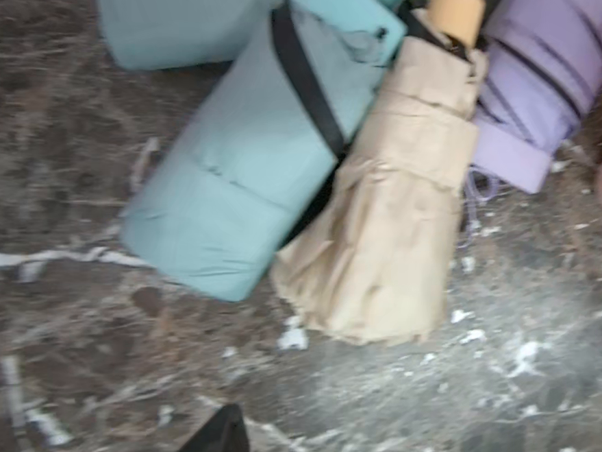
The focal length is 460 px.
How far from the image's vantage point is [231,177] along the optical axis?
223mm

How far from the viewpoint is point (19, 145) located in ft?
0.934

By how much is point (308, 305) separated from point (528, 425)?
0.565 ft

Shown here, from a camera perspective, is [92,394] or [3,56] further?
[92,394]

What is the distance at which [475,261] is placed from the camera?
0.866 feet

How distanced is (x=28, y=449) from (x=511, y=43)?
0.332 metres

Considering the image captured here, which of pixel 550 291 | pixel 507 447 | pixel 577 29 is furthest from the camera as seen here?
pixel 507 447

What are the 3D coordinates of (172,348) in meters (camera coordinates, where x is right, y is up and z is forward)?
(-0.065, -0.062, 0.295)

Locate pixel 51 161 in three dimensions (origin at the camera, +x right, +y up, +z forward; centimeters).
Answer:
(-12.5, 3.4, 28.4)

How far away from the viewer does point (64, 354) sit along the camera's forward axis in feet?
0.990

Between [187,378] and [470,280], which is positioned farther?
[187,378]

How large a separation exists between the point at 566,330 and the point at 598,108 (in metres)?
0.132

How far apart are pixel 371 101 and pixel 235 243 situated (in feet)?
0.291

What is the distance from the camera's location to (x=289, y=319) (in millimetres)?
284

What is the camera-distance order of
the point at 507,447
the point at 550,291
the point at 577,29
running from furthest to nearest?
1. the point at 507,447
2. the point at 550,291
3. the point at 577,29

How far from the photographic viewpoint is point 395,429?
11.36 inches

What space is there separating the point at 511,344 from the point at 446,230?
0.110 m

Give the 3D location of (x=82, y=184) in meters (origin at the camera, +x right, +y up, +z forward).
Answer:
(-0.110, 0.023, 0.284)

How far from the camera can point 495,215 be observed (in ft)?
0.847

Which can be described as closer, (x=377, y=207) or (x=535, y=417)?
(x=377, y=207)

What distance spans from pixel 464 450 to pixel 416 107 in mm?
207

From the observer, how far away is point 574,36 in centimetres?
19.7

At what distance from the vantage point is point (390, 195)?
0.674ft
